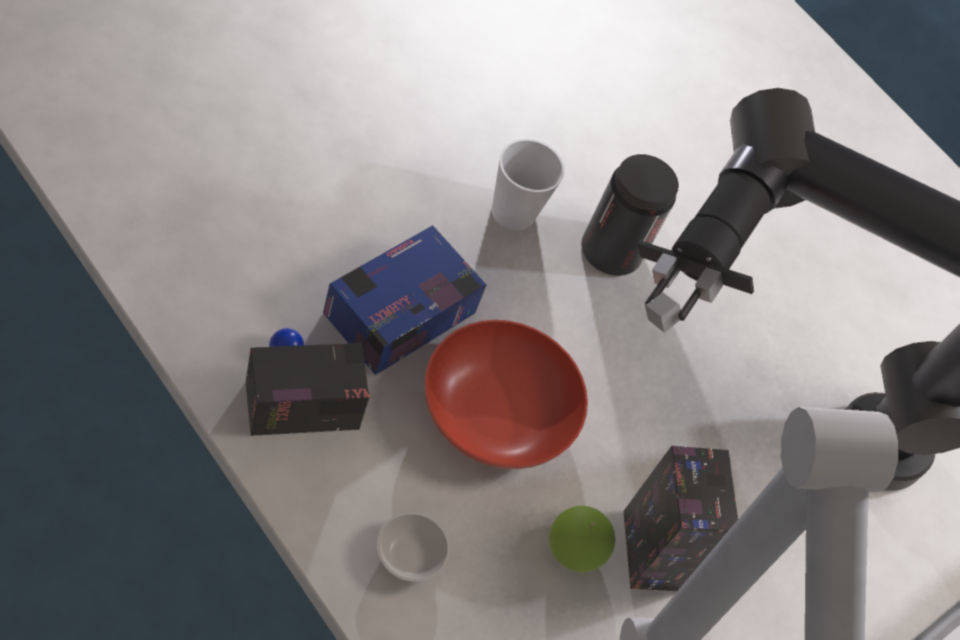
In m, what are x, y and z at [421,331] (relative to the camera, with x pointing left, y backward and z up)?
(0.067, -1.564, -0.013)

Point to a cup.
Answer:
(529,173)

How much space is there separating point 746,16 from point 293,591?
3.987 ft

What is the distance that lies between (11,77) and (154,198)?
0.247 meters

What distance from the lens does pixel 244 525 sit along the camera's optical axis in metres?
2.416

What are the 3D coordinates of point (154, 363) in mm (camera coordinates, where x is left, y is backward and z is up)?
(365, -1535, -49)

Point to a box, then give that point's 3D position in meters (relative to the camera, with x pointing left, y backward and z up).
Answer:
(678,516), at (-0.199, -1.373, -0.197)

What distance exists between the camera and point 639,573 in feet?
4.835

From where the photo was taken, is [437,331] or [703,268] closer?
[703,268]

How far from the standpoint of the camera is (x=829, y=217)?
1.855m

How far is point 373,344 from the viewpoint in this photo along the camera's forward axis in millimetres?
1537

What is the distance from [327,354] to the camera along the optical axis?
1484 mm

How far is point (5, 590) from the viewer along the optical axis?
2266 millimetres

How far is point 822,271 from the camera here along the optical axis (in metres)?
1.802

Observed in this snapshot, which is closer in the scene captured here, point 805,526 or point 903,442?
point 805,526

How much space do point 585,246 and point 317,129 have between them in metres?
0.372

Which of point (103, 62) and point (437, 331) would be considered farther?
point (103, 62)

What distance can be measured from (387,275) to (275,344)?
151 millimetres

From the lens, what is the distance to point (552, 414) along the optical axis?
5.195 ft
